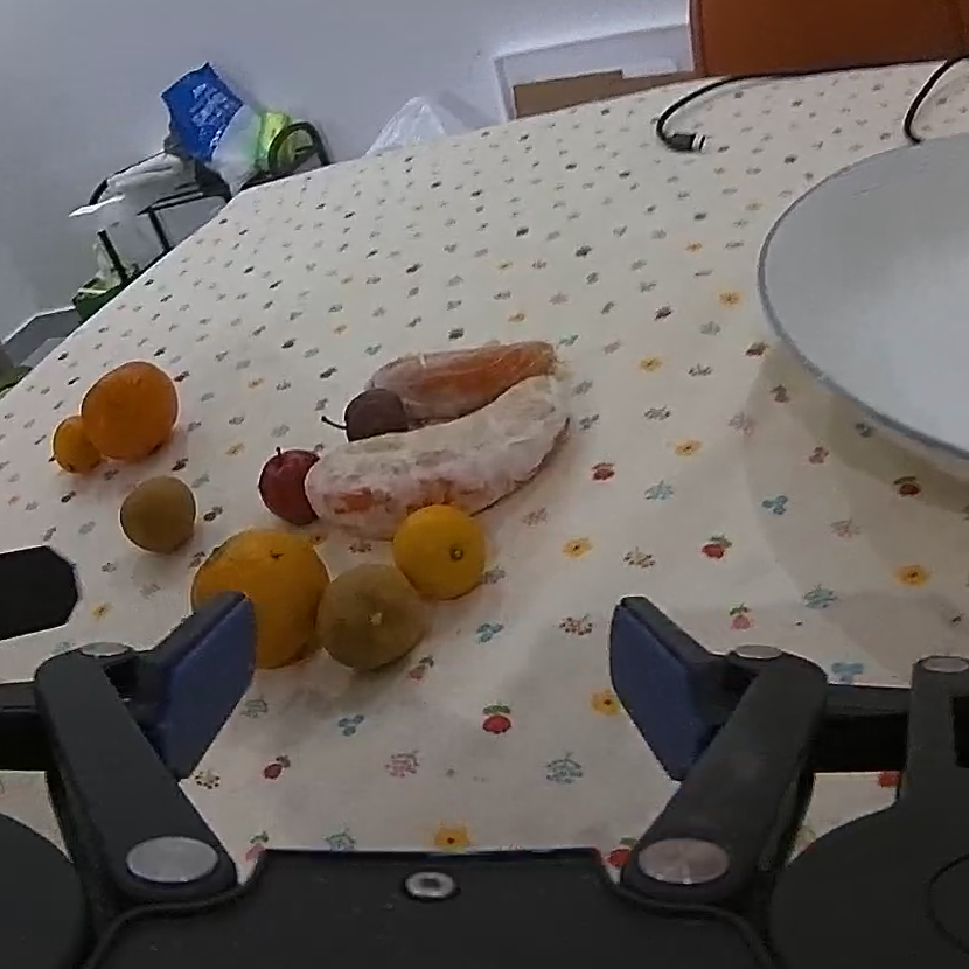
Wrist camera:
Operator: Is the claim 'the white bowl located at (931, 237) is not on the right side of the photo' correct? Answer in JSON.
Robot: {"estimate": "no"}
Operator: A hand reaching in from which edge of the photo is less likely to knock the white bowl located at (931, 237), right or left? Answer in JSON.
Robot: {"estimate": "left"}
